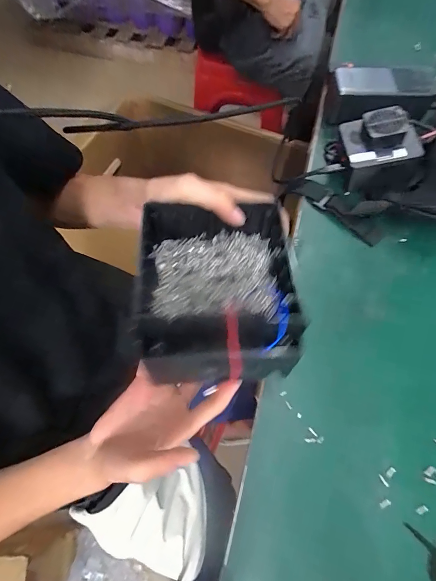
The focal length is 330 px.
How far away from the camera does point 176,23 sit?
54.32 inches

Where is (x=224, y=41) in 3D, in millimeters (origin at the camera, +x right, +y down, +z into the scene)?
(16, -663, 883)

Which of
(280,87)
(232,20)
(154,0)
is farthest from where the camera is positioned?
(154,0)

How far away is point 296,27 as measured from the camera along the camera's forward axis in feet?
2.616

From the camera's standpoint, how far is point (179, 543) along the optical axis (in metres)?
0.430

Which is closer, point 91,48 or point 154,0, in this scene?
point 154,0

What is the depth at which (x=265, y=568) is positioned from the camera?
0.268 m

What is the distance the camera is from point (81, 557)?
819mm

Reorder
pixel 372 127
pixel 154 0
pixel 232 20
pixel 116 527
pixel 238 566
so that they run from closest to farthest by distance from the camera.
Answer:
pixel 238 566 < pixel 372 127 < pixel 116 527 < pixel 232 20 < pixel 154 0

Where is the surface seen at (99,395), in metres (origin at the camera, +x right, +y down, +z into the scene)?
(-0.145, 0.129, 0.407)

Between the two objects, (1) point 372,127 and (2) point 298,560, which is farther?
(1) point 372,127

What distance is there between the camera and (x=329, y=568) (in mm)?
266

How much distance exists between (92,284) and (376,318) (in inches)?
12.84

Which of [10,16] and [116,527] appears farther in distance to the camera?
[10,16]

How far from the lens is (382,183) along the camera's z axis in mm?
396

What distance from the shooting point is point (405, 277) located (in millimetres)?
372

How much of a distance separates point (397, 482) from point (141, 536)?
1.100 feet

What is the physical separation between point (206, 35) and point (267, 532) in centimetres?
107.7

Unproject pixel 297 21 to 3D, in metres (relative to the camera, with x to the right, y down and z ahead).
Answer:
(0.188, -0.637, 0.786)

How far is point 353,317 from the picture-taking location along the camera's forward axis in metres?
0.353

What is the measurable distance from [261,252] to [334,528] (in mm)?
244

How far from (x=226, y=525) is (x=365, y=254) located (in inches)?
18.03

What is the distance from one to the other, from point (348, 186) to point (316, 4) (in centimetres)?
82.0
